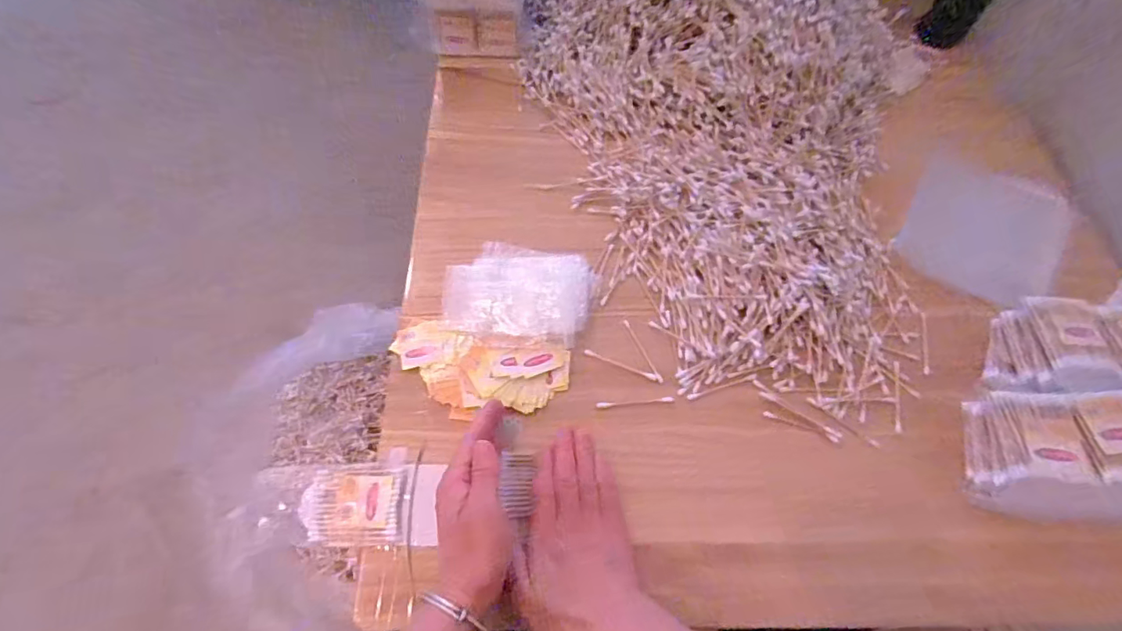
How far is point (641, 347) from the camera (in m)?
0.493
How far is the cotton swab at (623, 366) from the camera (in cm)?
48.6
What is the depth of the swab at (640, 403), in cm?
47.1
